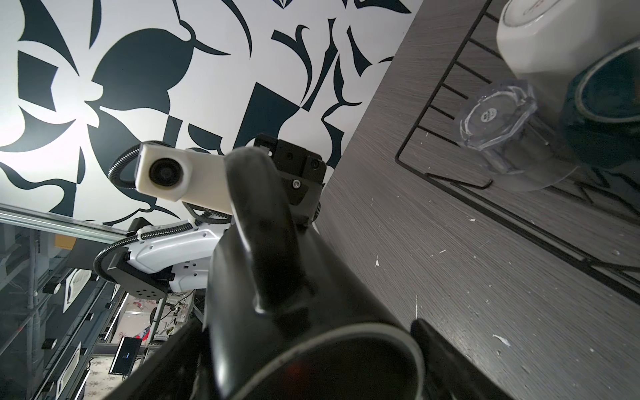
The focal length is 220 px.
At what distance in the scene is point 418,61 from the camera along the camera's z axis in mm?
466

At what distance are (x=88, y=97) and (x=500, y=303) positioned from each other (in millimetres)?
818

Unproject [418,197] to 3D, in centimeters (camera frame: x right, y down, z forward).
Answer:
(19.1, -0.7, 38.5)

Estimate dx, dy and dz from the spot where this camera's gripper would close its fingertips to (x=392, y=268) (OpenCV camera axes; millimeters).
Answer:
(150, 60, 304)

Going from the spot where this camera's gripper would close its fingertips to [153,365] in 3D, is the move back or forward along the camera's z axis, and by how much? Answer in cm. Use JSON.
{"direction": "back", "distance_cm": 3.3}

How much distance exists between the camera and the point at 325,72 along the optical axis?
587 millimetres

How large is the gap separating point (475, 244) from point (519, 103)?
0.556ft

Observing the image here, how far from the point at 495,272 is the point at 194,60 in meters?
0.664

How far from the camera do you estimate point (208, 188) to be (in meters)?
0.182

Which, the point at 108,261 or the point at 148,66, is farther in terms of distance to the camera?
the point at 148,66

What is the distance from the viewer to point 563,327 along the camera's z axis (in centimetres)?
21.1

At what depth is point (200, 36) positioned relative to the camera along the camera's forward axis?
1.627 ft

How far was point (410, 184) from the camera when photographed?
40.7cm

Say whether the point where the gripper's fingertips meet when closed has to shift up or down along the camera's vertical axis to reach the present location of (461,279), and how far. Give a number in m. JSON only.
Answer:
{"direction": "down", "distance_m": 0.046}

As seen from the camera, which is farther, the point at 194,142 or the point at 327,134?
the point at 327,134

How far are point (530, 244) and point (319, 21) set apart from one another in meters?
0.570

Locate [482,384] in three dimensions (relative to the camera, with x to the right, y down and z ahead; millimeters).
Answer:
(48, 47, 62)

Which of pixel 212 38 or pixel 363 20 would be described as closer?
pixel 212 38

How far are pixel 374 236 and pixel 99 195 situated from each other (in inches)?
28.09

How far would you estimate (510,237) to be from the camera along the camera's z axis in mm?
262

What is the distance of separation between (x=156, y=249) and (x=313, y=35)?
0.549 metres

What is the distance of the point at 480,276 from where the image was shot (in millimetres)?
279

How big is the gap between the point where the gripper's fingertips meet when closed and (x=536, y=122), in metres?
0.245

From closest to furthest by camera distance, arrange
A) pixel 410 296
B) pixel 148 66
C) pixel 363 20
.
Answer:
1. pixel 410 296
2. pixel 148 66
3. pixel 363 20

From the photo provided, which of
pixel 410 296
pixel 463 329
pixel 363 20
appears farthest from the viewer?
pixel 363 20

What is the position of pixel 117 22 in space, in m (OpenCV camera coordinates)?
(-0.387, -0.341, 0.456)

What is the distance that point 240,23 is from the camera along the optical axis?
0.500 m
